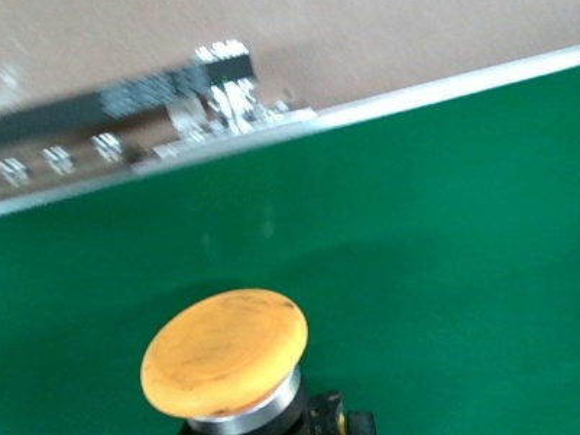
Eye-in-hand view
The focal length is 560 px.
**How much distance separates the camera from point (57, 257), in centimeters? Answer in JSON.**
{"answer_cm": 17.0}

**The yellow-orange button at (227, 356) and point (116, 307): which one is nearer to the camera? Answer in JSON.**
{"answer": "yellow-orange button at (227, 356)"}

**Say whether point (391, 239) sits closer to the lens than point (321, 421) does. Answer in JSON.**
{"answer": false}

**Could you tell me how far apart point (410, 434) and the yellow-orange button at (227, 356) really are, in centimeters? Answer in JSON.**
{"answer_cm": 10.0}

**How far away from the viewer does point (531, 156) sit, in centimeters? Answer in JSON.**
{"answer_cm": 16.8}

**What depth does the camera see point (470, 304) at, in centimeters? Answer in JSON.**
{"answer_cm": 18.0}

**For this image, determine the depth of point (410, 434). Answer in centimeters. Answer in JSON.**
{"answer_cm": 19.1}

